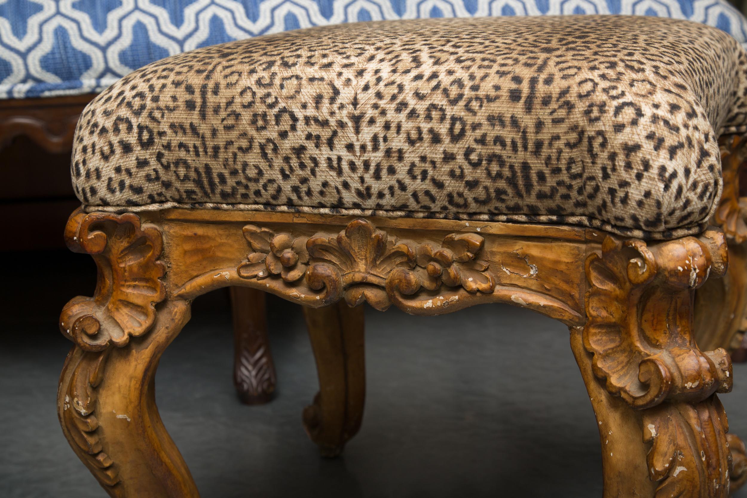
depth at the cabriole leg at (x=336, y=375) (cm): 136
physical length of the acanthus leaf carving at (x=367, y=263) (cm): 21
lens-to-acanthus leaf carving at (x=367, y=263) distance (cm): 94
